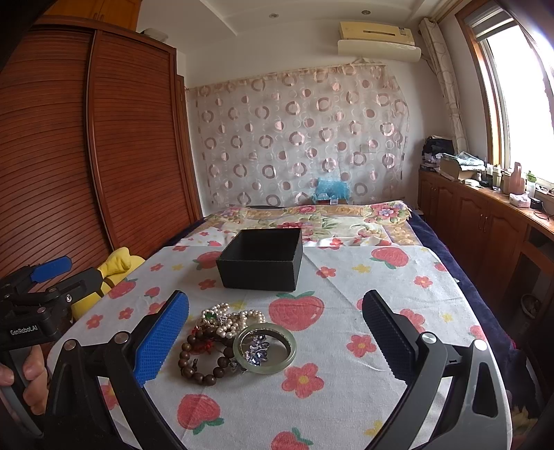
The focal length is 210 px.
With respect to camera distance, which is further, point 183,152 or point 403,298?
point 183,152

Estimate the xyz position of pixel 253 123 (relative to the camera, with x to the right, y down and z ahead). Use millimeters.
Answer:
(-229, -1134, 1983)

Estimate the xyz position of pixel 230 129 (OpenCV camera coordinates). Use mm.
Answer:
(-488, -1104, 2049)

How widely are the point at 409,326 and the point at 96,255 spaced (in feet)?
3.540

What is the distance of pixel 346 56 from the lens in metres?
1.514

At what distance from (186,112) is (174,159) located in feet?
3.901

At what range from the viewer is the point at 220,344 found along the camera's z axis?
9.20 inches

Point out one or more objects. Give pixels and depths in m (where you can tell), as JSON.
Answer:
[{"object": "wooden beads", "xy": [203, 360], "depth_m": 0.216}, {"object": "jade bangle", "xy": [264, 346]}]

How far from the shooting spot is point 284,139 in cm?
200.0

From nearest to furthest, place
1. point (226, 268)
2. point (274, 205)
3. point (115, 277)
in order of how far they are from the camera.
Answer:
1. point (226, 268)
2. point (115, 277)
3. point (274, 205)

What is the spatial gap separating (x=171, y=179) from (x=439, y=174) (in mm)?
2158

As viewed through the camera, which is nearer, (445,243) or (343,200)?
(445,243)

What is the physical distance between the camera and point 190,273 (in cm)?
40.9

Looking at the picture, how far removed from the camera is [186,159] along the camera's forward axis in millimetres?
1354

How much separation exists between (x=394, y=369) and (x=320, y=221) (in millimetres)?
1278

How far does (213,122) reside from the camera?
2.045 metres

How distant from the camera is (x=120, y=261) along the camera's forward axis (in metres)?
0.584

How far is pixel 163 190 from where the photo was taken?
3.798ft
